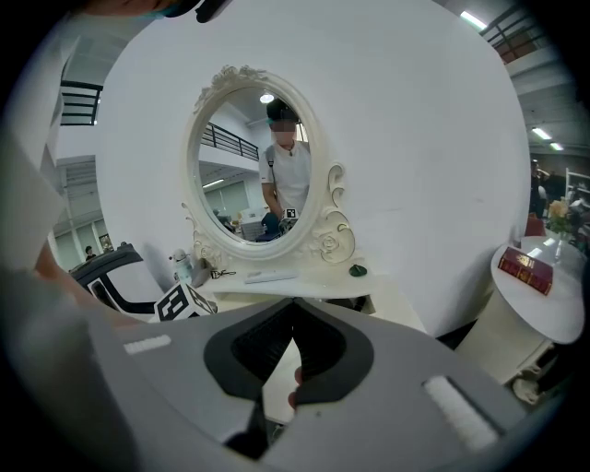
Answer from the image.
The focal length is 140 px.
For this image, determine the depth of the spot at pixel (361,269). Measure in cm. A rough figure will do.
approx. 40 centimetres
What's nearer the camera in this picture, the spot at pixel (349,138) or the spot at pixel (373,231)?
the spot at pixel (349,138)
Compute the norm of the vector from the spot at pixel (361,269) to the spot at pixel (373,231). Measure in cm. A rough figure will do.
approx. 14 centimetres
